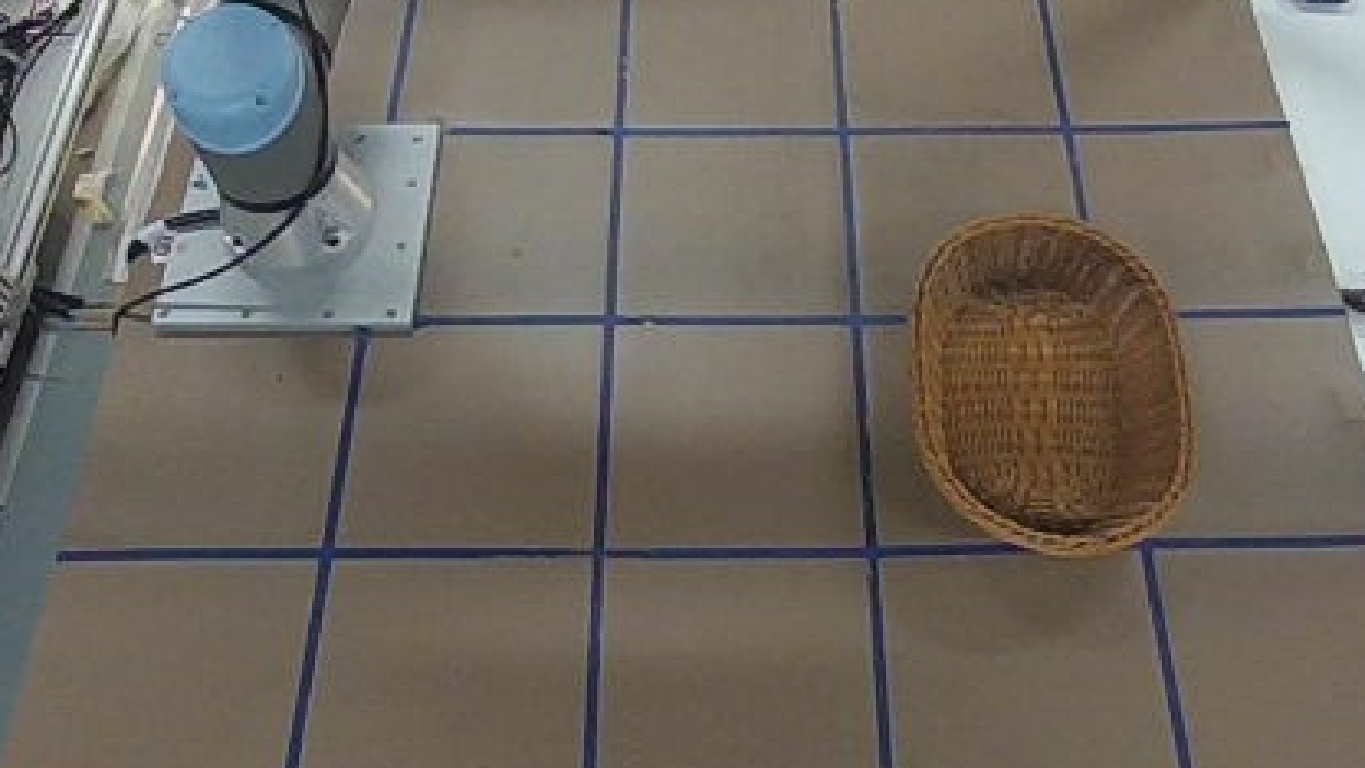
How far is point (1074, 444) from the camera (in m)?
1.09
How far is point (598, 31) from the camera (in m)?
1.38
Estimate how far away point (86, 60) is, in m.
2.25
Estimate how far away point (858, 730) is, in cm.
98.5
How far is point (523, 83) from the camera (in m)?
1.34
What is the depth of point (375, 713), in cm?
99.7
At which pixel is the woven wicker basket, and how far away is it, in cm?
(1051, 352), 114.1 cm
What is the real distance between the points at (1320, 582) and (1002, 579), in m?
0.28
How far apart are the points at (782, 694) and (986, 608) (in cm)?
19.1
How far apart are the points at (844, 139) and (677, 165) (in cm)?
18.3
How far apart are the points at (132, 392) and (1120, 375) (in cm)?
93.4
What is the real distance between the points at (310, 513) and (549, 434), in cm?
22.5
